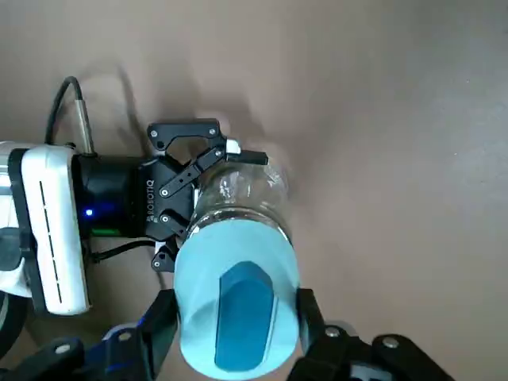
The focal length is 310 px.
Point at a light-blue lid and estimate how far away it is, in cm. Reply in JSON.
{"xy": [239, 294], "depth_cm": 11.6}
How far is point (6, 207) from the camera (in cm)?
22.3
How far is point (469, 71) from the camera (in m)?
0.291
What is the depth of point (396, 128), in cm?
30.5
